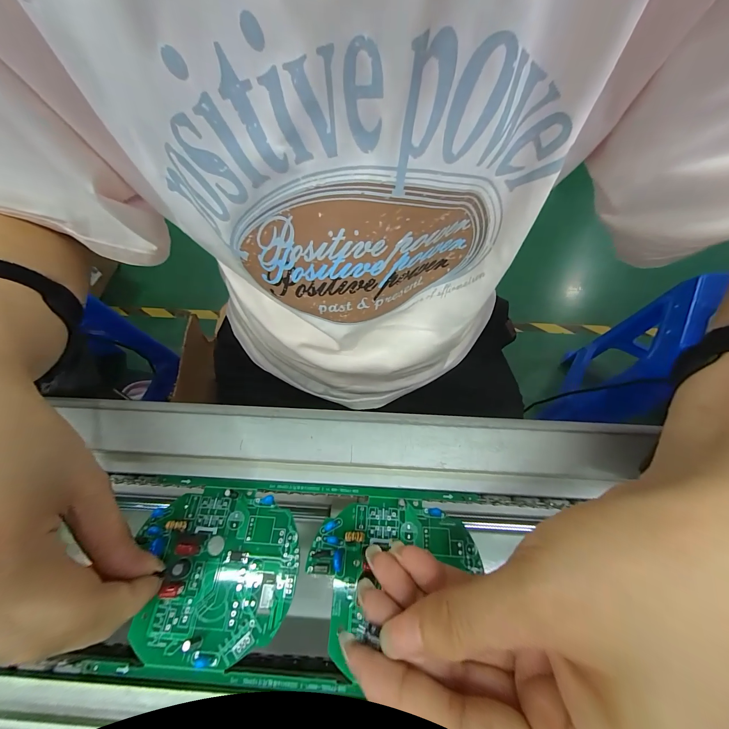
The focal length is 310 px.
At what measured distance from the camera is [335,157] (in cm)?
15.5

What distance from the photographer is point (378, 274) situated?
0.200 meters

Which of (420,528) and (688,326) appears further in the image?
(688,326)

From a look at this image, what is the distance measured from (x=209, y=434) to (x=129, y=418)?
59mm

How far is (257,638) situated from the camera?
16.0cm

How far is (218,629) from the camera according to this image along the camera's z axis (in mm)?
162

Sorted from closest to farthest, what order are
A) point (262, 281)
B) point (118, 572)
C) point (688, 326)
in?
1. point (118, 572)
2. point (262, 281)
3. point (688, 326)

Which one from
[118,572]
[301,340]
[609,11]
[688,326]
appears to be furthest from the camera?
[688,326]

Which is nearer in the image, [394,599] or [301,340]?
[394,599]

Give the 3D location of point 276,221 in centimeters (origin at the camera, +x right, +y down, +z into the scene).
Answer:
(-5.2, -8.5, 18.3)

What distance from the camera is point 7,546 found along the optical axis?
0.347ft

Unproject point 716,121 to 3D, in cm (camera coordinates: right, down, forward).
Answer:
(15.2, -10.5, 13.2)

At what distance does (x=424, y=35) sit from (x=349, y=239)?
0.089 meters

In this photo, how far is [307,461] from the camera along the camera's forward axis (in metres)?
0.197

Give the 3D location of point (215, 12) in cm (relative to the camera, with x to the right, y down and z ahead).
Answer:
(-6.2, -14.7, 12.8)

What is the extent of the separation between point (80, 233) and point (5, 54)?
4.68 inches

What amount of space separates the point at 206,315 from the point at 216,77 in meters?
1.173

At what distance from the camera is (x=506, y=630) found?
0.300 ft

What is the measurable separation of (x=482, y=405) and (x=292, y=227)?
400 mm

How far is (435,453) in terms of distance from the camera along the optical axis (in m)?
0.197

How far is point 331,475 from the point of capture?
197mm

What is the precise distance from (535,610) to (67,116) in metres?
0.320
